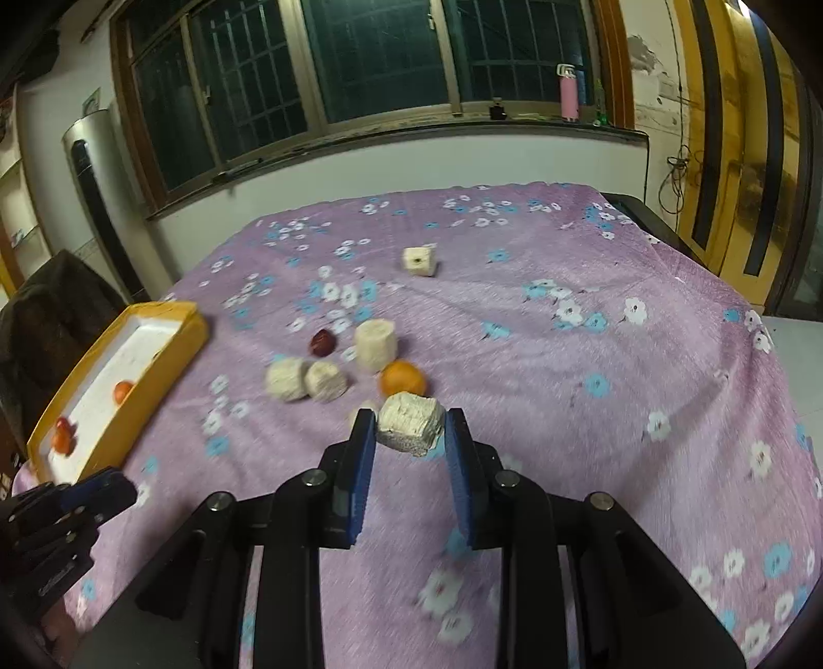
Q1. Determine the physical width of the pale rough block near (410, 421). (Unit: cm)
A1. 2 cm.

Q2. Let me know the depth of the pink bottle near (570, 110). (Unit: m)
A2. 0.80 m.

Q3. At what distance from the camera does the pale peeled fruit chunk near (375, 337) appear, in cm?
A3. 23 cm.

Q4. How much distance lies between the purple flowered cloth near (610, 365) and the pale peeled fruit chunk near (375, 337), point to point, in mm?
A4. 179 mm.

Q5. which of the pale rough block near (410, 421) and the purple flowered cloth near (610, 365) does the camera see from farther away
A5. The purple flowered cloth.

